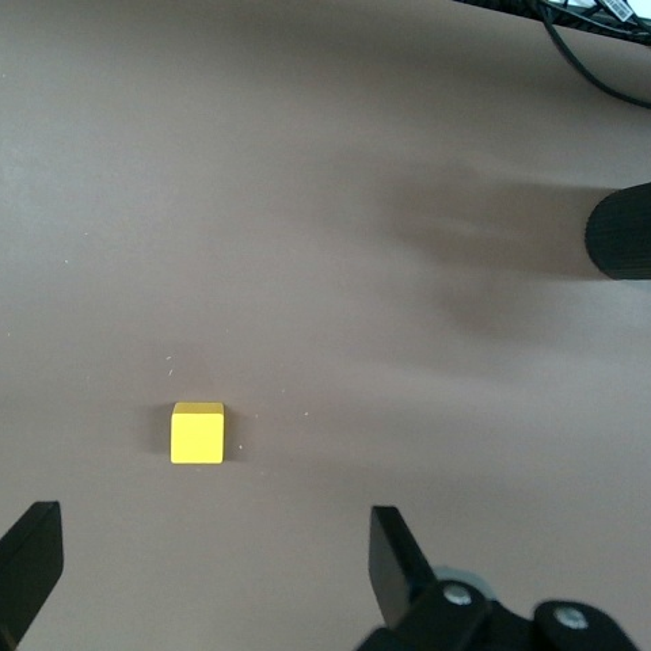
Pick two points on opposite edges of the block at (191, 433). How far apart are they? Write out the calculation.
Actual size ≈ 5.1 cm
Edges: (170, 433), (224, 433)
Size in the image = 224 - 170 = 54 px
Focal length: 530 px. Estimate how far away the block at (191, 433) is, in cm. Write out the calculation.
Distance = focal length * actual size / size in the image = 530 * 5.1 / 54 = 50.1 cm
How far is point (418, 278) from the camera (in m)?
0.545
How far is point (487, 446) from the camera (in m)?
0.565
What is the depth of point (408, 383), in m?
0.555
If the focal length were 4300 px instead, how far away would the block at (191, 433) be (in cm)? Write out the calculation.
Distance = focal length * actual size / size in the image = 4300 * 5.1 / 54 = 406.1 cm
